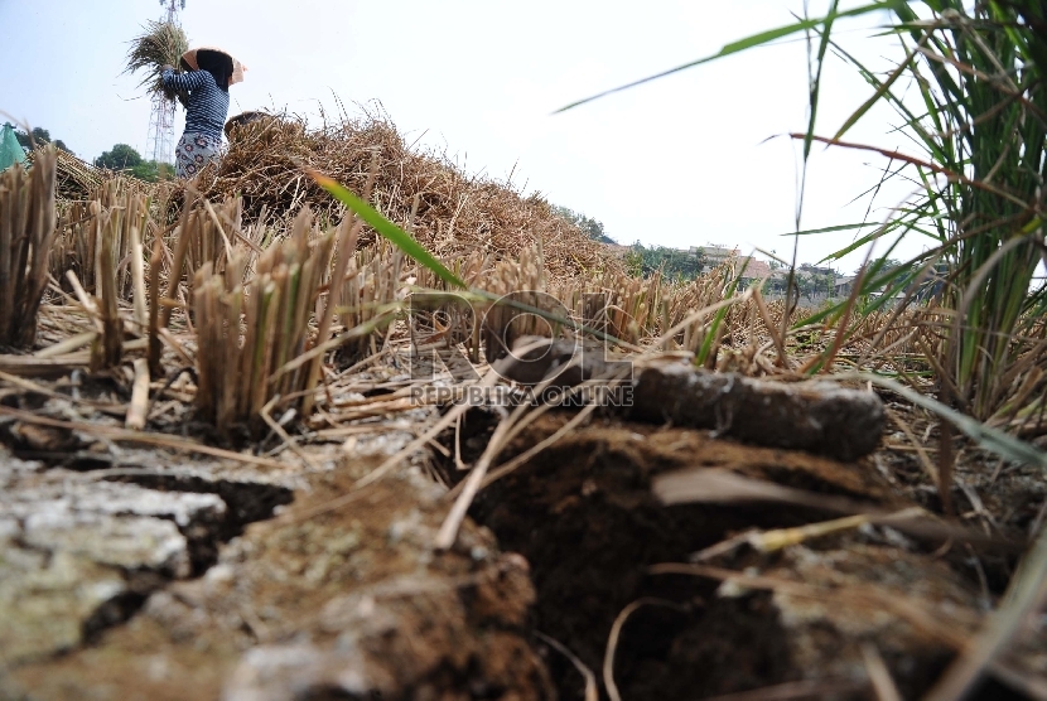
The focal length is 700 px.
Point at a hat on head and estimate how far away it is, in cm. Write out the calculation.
Location: (194, 63)
Opposite edges: (182, 54), (246, 69)
Span in pixels = √((246 - 182)² + (69 - 54)²) = 66 px
Real span ≈ 42.4 cm
Distance = focal length × real span / span in pixels = 700 × 42.4 / 66 = 449.7 cm
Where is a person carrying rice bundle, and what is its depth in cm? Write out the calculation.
Location: (202, 105)
Opposite edges: (193, 177), (211, 47)
Span in pixels = √((211 - 193)² + (177 - 47)²) = 131 px
Real span ≈ 79.2 cm
Distance = focal length × real span / span in pixels = 700 × 79.2 / 131 = 423.2 cm
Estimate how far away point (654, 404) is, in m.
1.032
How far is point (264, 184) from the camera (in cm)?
338.0
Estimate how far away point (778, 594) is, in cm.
78.0
